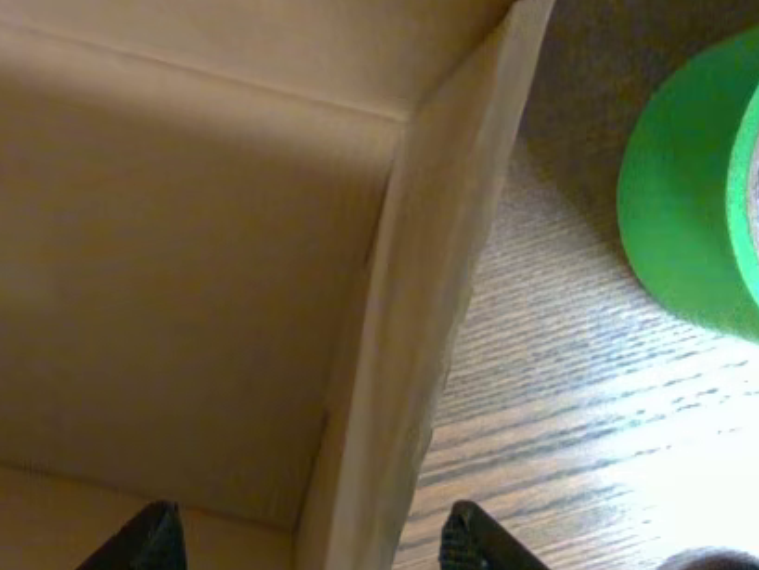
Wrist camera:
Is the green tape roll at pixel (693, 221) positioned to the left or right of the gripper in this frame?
right
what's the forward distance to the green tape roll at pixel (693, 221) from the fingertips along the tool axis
approx. 6.6cm
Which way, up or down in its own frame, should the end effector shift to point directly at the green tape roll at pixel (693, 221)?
up
